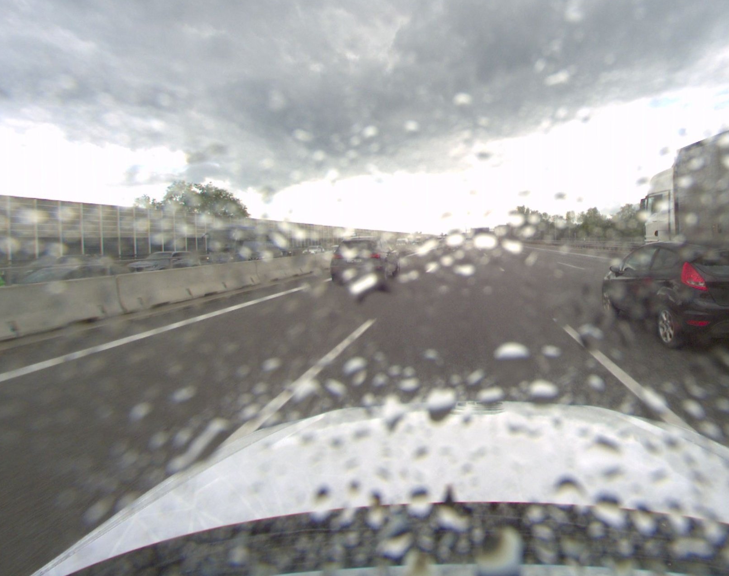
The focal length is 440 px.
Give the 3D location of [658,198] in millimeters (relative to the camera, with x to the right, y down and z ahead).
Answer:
(9608, -2797, 12517)

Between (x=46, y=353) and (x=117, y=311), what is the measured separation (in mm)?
3094

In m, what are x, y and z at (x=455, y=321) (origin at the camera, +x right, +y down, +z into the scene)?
(1.69, 0.61, 7.96)

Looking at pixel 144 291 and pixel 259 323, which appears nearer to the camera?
pixel 259 323

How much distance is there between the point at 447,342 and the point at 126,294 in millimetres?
7502

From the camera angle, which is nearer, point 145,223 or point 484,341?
point 484,341

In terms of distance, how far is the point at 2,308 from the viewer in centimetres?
836

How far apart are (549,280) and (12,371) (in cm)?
1307

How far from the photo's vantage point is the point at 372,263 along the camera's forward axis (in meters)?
13.4

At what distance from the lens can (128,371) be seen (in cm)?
609

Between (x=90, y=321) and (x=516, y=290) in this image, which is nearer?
(x=90, y=321)

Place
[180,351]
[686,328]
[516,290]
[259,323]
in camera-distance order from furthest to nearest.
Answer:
[516,290]
[259,323]
[180,351]
[686,328]

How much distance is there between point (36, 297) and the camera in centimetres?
886

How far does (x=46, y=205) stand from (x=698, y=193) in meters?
46.2

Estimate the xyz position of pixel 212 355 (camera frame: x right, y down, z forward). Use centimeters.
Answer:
(-191, 85, 657)

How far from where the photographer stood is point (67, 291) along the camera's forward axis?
944cm

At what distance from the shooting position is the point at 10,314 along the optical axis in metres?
8.44

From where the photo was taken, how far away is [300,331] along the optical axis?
25.7 ft

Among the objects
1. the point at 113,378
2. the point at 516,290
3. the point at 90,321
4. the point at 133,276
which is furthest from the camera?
the point at 516,290

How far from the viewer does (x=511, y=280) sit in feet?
47.8

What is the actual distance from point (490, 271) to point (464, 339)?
1329 cm

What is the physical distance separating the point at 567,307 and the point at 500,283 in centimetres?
516

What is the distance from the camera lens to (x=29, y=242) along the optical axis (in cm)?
3991
